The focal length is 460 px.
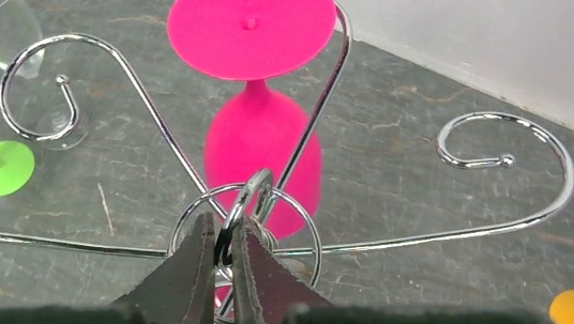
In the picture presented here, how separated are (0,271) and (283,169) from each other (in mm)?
359

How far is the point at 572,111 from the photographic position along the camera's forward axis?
640 mm

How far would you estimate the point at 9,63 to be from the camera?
41.4 cm

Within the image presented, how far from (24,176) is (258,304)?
52.9cm

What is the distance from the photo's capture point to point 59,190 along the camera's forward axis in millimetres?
508

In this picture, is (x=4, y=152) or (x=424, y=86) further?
(x=424, y=86)

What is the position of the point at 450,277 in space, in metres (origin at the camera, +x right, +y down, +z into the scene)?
(0.172, 0.124, 0.515)

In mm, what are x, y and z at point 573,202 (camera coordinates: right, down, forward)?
(330, 48, 580)

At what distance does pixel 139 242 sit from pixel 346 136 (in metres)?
0.281

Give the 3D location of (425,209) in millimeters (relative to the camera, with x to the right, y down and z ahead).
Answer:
(156, 54, 552)

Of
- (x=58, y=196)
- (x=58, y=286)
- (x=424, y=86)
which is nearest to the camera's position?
(x=58, y=286)

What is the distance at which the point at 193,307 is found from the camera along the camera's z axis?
0.074m

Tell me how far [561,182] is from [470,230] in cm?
14.5

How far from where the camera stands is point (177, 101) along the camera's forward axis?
1.928 feet

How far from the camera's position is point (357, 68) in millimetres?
646

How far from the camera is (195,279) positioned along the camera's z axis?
0.088 meters

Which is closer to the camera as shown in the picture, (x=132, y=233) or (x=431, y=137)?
(x=132, y=233)

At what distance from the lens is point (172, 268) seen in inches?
3.69

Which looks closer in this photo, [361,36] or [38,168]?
[38,168]

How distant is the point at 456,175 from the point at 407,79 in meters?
0.150

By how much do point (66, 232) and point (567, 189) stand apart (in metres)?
0.575

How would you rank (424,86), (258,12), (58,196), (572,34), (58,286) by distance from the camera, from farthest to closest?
(424,86) → (572,34) → (58,196) → (58,286) → (258,12)

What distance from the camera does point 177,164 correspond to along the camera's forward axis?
543 millimetres
